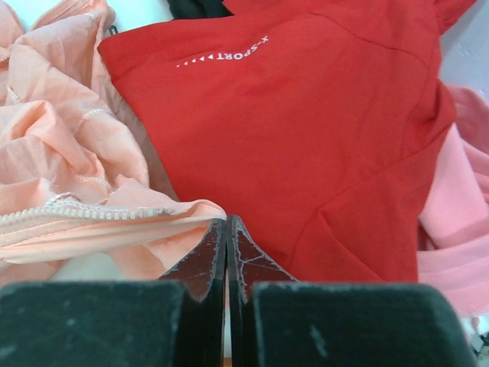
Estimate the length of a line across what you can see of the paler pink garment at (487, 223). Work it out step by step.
Physical span ~ 19.7 cm
Edges: (487, 103), (487, 313)
Span in pixels = 313 - 103 = 210 px
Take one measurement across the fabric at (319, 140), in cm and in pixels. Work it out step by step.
Physical span ~ 22.9 cm
Edges: (151, 140), (442, 140)
Span in pixels = 442 - 151 = 291 px
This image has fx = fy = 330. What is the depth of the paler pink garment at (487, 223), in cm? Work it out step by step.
Depth = focal length * physical span / span in pixels = 330 * 19.7 / 210 = 31.0 cm
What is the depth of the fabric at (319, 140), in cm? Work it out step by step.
Depth = focal length * physical span / span in pixels = 330 * 22.9 / 291 = 26.0 cm
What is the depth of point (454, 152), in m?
0.30
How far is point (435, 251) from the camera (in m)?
0.29
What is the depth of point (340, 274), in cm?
23.4
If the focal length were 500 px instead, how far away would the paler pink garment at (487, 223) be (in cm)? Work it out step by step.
Depth = focal length * physical span / span in pixels = 500 * 19.7 / 210 = 46.9 cm
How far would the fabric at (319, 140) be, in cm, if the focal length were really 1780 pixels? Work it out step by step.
Depth = focal length * physical span / span in pixels = 1780 * 22.9 / 291 = 140.1 cm
